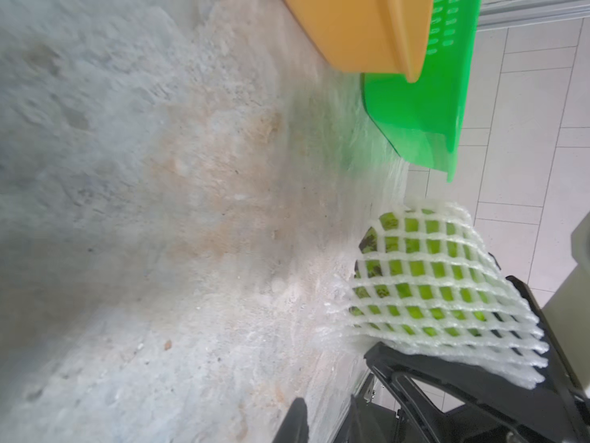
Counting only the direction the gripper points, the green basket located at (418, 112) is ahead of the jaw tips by 214 mm.
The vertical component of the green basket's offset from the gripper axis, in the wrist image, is 84 mm up.
